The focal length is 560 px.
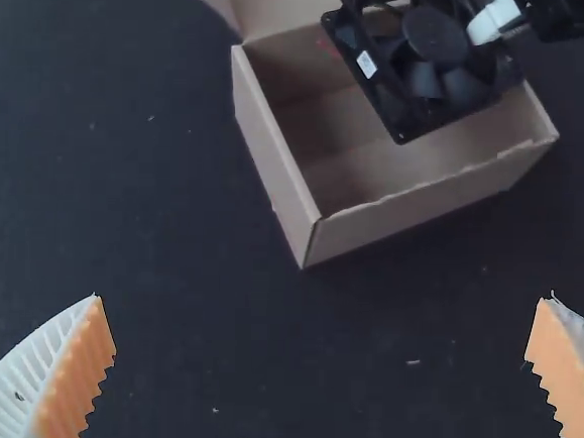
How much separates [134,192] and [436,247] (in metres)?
0.21

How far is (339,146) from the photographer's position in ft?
1.30

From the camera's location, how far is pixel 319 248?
0.33 m

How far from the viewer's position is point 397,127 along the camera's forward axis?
0.897 feet

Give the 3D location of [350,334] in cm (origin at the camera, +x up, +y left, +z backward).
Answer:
(-7.5, -3.7, -35.3)

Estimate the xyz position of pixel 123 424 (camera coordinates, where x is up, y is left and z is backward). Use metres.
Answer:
(-0.131, 0.110, -0.320)

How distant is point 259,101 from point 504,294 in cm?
21.6

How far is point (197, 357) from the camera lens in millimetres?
341

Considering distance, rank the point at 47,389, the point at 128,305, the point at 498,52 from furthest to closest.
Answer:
the point at 128,305 > the point at 498,52 > the point at 47,389

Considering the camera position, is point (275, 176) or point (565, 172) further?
point (565, 172)

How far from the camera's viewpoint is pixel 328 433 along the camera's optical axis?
328 mm

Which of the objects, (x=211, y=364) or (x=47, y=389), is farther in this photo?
(x=211, y=364)

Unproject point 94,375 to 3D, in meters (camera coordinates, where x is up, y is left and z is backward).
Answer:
(-0.036, 0.046, -0.115)

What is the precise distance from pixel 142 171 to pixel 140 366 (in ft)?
0.45

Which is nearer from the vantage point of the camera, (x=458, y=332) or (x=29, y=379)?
(x=29, y=379)

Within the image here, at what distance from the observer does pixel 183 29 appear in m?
0.44

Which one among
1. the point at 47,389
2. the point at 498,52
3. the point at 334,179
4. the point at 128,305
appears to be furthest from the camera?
the point at 334,179

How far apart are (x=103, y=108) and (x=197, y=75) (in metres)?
0.08

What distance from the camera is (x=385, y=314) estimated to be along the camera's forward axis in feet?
1.18

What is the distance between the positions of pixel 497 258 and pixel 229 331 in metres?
0.20

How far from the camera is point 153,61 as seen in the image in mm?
422

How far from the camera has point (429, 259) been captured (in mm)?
375

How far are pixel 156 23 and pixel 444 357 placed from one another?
35.0cm
